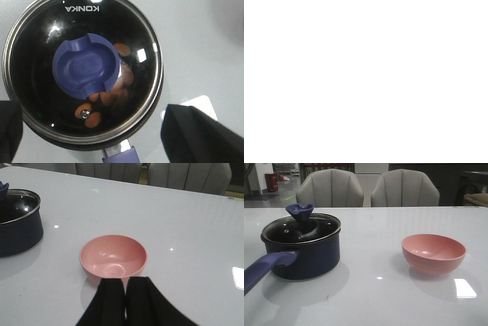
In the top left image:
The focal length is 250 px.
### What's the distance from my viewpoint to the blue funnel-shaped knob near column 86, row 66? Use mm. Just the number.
232

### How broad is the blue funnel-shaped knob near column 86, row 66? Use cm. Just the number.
6.2

